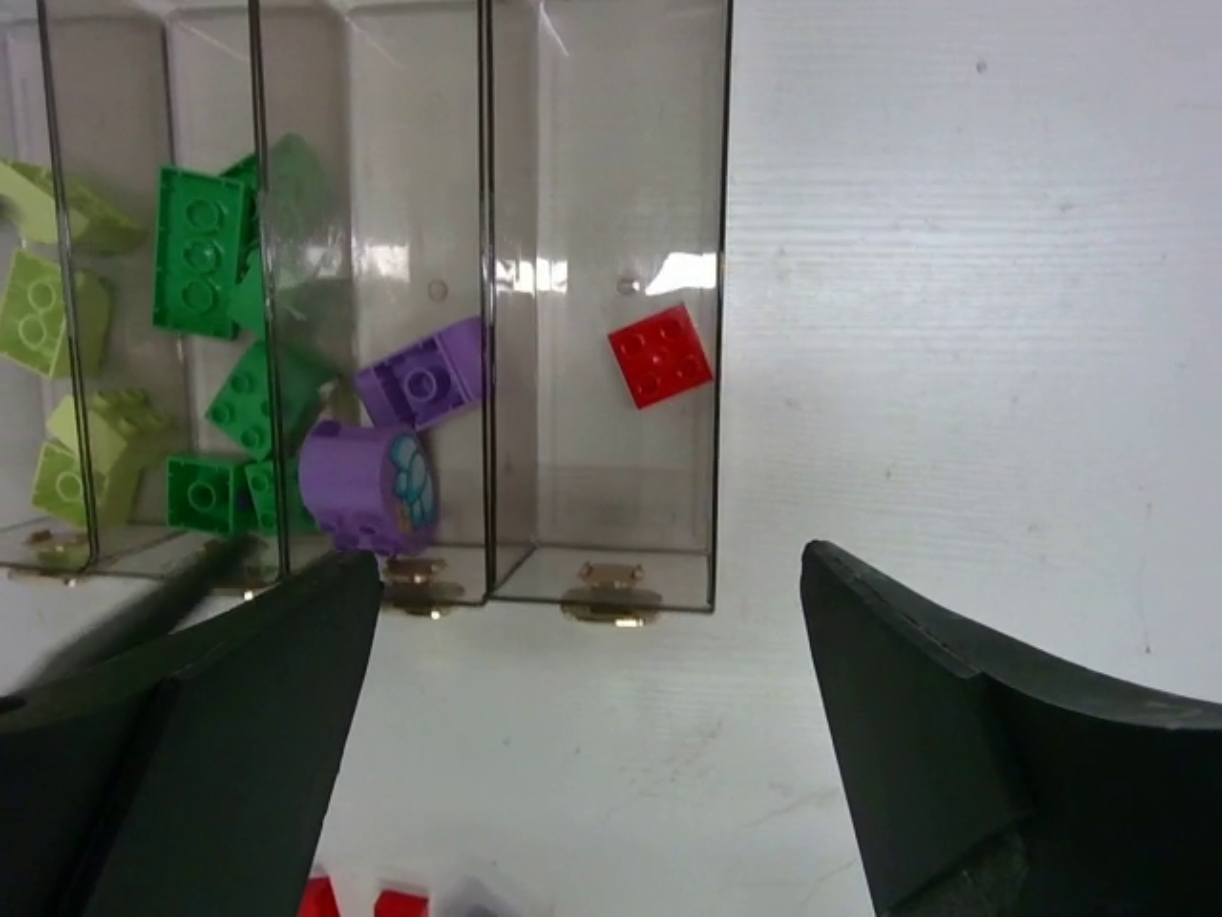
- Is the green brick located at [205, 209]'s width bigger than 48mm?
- No
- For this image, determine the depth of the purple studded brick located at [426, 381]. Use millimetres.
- 298mm
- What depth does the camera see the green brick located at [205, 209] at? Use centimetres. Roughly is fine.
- 30cm
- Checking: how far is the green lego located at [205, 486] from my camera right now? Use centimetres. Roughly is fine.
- 32cm
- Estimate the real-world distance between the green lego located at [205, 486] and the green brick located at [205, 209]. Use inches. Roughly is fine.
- 4in
